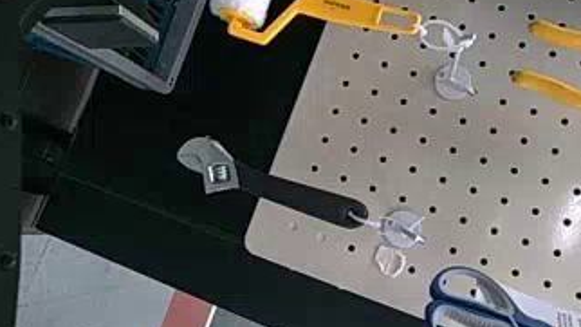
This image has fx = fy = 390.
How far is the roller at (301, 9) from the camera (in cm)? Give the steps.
True span ≈ 14.4 cm
Edge pixels: (212, 9), (405, 9)
Apparent span = 405 - 212 = 193 px
Distance from the camera = focal length * true span / apparent span = 390 * 14.4 / 193 = 29.1 cm
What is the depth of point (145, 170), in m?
0.44
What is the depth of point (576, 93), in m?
0.27
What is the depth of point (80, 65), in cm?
45.0
